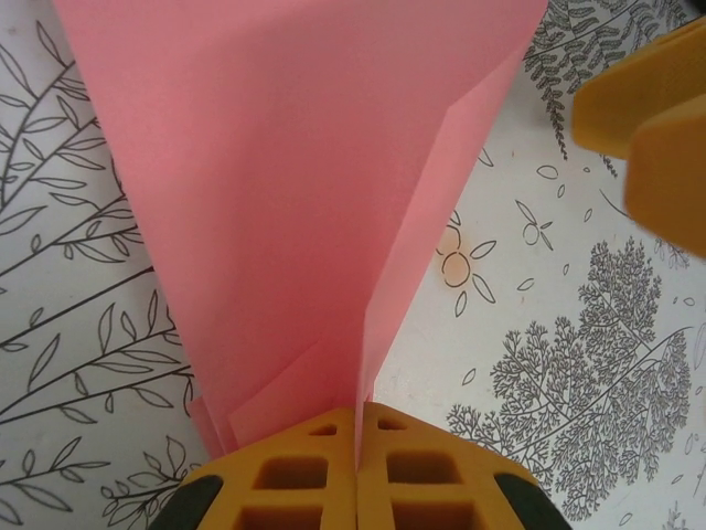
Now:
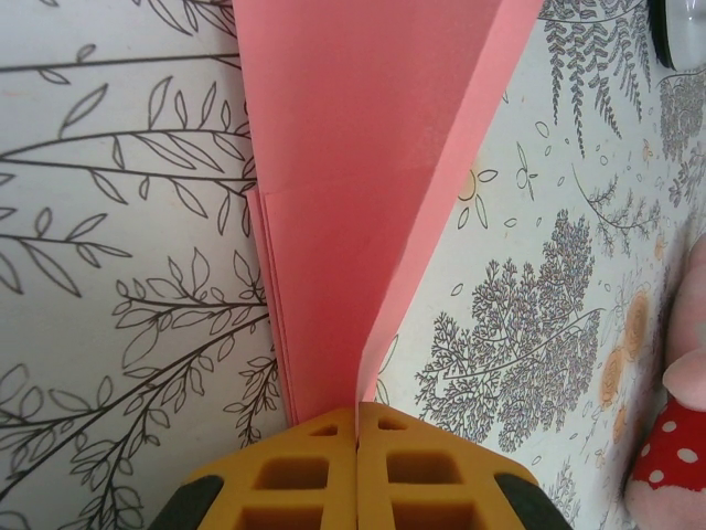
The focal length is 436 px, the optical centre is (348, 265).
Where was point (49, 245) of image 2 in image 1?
[37, 480]
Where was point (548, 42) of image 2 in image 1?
[535, 80]
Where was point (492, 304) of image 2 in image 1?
[520, 375]
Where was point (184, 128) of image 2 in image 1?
[135, 341]
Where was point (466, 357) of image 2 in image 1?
[497, 439]
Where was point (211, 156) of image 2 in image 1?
[165, 354]
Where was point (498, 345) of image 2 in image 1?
[538, 414]
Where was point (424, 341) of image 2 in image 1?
hidden
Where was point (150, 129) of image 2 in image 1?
[105, 355]
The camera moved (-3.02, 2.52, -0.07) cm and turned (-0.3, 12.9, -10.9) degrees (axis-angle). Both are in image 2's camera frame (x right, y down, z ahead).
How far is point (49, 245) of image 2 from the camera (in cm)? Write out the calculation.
In image 1: (37, 480)
Lens distortion: small
Without the rotation = (37, 480) rotated by (0.3, -12.9, 10.9) degrees = (-190, 440)
Shift in x = -190 − 49 = -239 px
Pixels from centre = -190 − 348 = -538 px
Depth = (focal length × move right − pixels from centre × move ahead) / shift = (436 × (-3.02) − (-538) × (-0.07)) / (-239) = (-1316.72 − 37.66) / (-239) = -1354.38 / (-239) = 5.7 cm
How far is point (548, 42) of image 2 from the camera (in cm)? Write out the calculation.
In image 1: (535, 80)
Lens distortion: small
Without the rotation = (535, 80) rotated by (0.3, -12.9, 10.9) degrees = (457, 118)
Shift in x = 457 − 548 = -91 px
Pixels from centre = 457 − 348 = 109 px
Depth = (focal length × move right − pixels from centre × move ahead) / shift = (436 × (-3.02) − 109 × (-0.07)) / (-91) = (-1316.72 − (-7.63)) / (-91) = -1309.09 / (-91) = 14.4 cm
